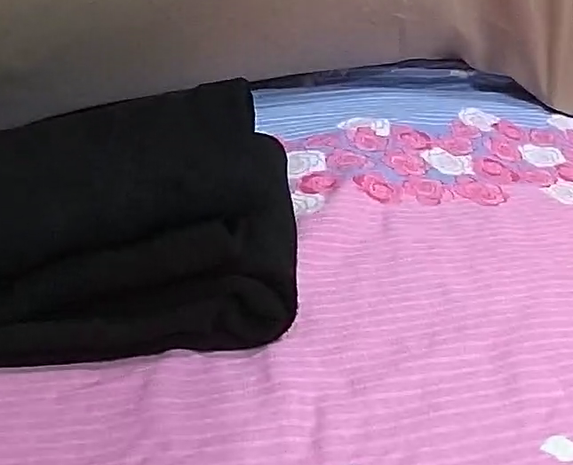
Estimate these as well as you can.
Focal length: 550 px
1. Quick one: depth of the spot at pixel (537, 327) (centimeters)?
22.0 cm from the camera.
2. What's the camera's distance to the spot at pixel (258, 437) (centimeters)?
The depth is 16.8 cm.
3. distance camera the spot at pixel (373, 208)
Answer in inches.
About 12.2 in.
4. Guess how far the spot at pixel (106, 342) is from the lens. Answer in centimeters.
Maybe 20.0 cm.
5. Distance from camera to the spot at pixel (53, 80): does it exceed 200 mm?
yes
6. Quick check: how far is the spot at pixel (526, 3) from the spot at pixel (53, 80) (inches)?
Looks like 15.0 in.
